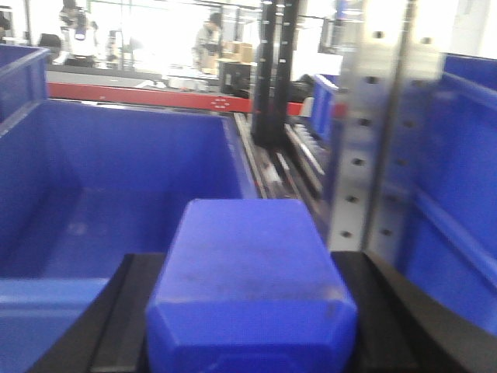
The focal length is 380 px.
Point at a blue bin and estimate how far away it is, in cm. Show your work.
Location: (251, 298)
Endpoints: (156, 286), (345, 286)
Apparent span = 345 - 156 = 189 px
Physical span ≈ 3.6 cm
Depth = focal length * physical span / apparent span = 380 * 3.6 / 189 = 7.2 cm
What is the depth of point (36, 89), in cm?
102.4
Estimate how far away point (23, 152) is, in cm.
61.3
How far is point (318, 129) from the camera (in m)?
1.18
